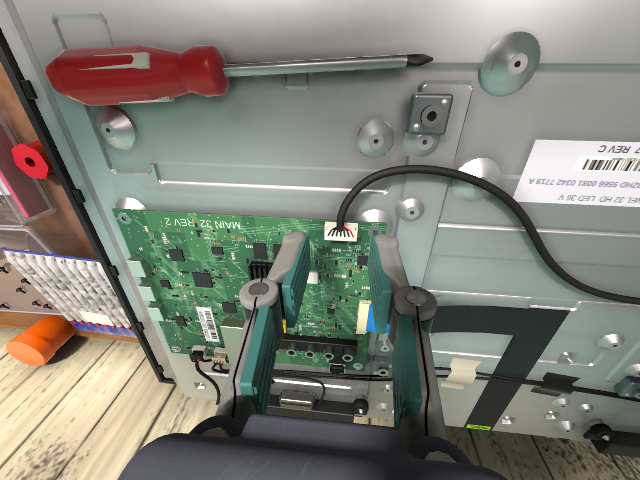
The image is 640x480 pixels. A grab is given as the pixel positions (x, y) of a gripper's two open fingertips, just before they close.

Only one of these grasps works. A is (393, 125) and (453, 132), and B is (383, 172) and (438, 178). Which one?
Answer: A

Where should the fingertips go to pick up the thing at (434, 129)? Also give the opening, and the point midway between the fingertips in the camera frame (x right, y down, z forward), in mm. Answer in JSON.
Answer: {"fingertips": [[385, 126], [464, 126]], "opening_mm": 42, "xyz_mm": [57, -62, 148]}

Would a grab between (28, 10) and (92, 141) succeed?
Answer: No

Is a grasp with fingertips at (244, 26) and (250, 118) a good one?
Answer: Yes

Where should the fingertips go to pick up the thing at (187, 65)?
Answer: [[228, 18], [244, 116]]

